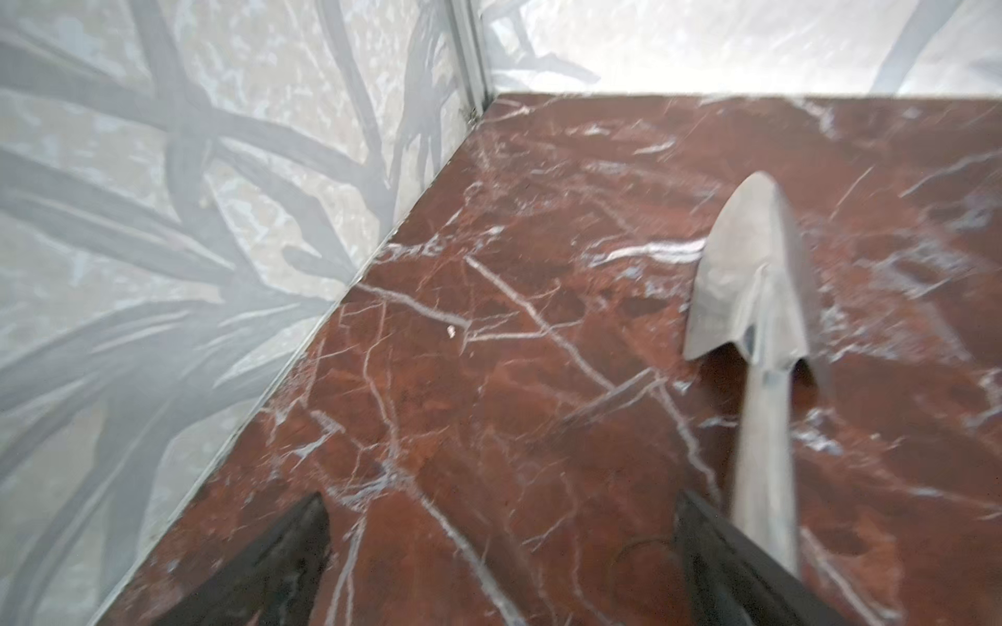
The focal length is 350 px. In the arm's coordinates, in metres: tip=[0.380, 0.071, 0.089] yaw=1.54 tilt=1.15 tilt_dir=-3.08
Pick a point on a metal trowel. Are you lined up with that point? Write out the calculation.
Metal trowel: pixel (760, 325)
Going straight down, the gripper lands at: (532, 553)
Error right in the picture ≈ 0.118 m
Error up in the picture ≈ 0.080 m
Picture right, in the arm's axes = (cos(yaw), sin(yaw)) = (cos(1.54), sin(1.54)) = (0.031, 1.000)
Picture up, in the arm's axes = (-sin(yaw), cos(yaw)) = (-1.000, 0.031)
Move = error right · picture right + error up · picture up = 0.118 · (0.031, 1.000) + 0.080 · (-1.000, 0.031) = (-0.076, 0.120) m
Target = tip + move = (0.380, 0.071) + (-0.076, 0.120) = (0.304, 0.191) m
Length of the move = √((-0.076)² + 0.120²) = 0.142 m
Lined up (within 0.02 m)? 0.142 ≥ 0.02, so no
